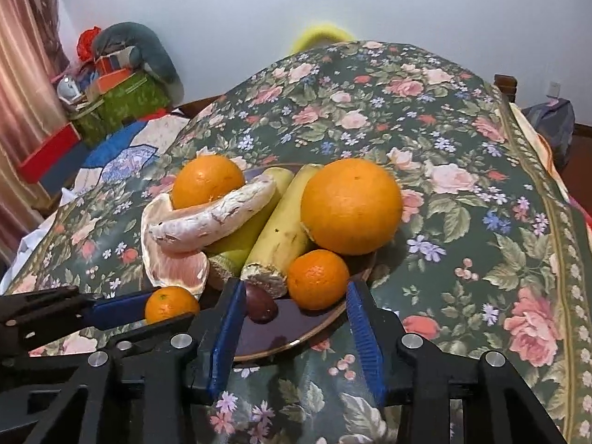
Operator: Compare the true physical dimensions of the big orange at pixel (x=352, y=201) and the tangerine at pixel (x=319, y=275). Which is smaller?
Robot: tangerine
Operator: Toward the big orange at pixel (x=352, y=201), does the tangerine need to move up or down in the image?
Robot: up
